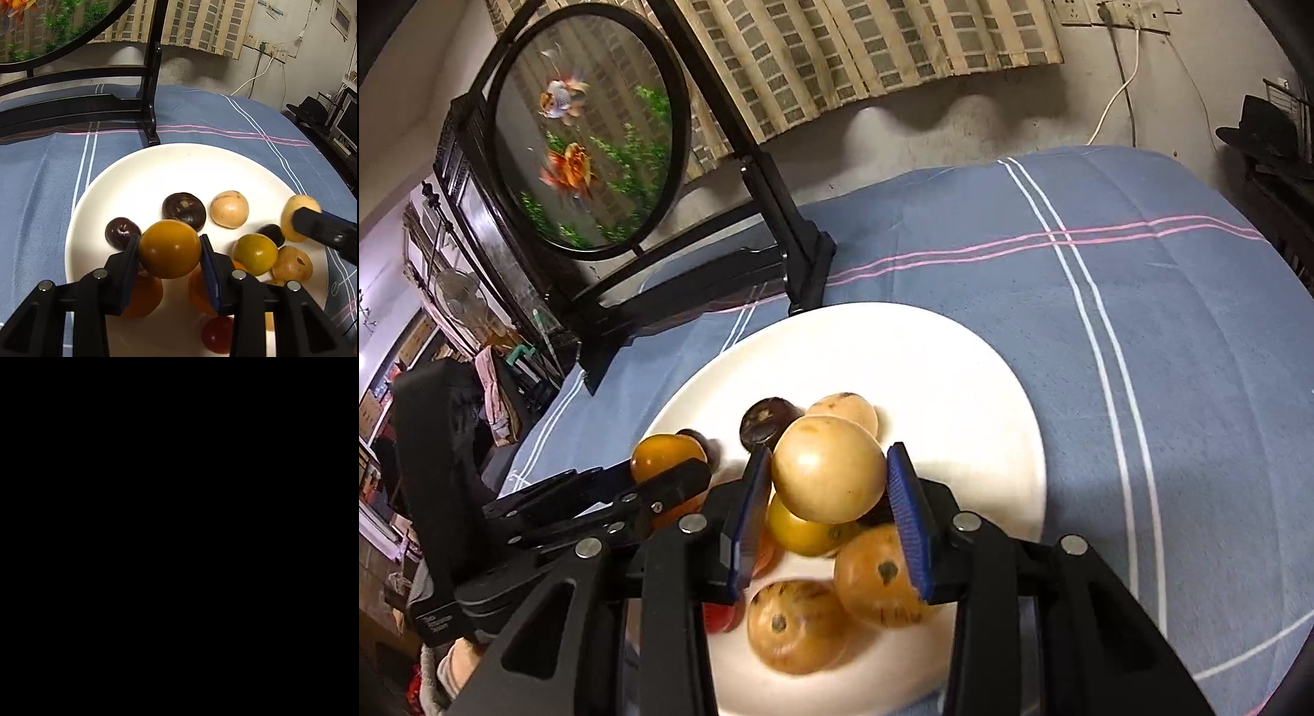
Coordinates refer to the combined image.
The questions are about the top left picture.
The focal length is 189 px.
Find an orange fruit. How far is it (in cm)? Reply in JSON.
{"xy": [170, 249], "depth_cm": 9.3}
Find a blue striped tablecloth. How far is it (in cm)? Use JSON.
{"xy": [16, 195], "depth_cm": 16.6}
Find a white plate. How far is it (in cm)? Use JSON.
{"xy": [169, 170], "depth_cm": 21.0}
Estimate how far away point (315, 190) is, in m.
0.247
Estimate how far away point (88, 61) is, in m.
0.652
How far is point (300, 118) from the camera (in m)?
0.860
